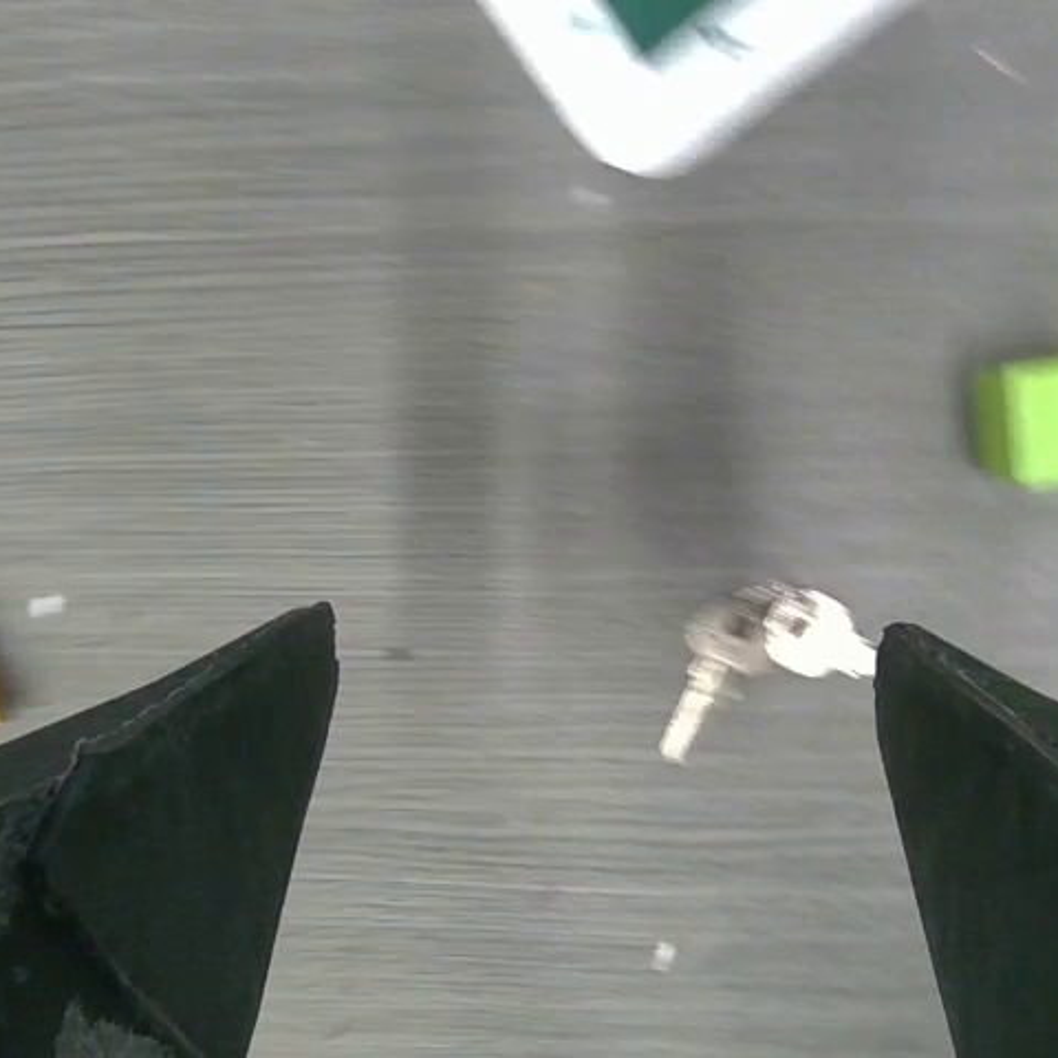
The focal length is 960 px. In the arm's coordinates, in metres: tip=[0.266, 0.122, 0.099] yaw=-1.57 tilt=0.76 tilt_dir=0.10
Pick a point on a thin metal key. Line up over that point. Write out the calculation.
Thin metal key: pixel (728, 622)
Going straight down, the gripper lands at: (632, 554)
Offset right in the picture ≈ 0.024 m
Offset up in the picture ≈ -0.017 m
Picture right, in the arm's axes = (cos(yaw), sin(yaw)) = (cos(-1.57), sin(-1.57)) = (0.001, -1.000)
Picture up, in the arm's axes = (-sin(yaw), cos(yaw)) = (1.000, 0.001)
Move = offset right × picture right + offset up × picture up = 0.024 × (0.001, -1.000) + (-0.017) × (1.000, 0.001) = (-0.017, -0.024) m
Target = tip + move = (0.266, 0.122) + (-0.017, -0.024) = (0.249, 0.098) m
Length of the move = √((-0.017)² + (-0.024)²) = 0.029 m
Lined up to begin with (within 0.02 m)? 0.029 ≥ 0.02, so no
